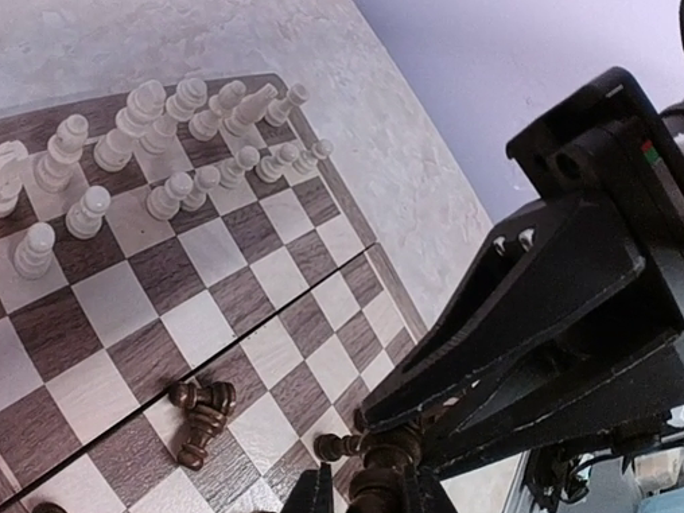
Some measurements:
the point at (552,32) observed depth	49.8 cm
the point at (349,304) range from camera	29.2 cm
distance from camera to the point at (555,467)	43.4 cm
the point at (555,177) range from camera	11.5 cm
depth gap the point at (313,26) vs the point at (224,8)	9.0 cm
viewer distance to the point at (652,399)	9.6 cm
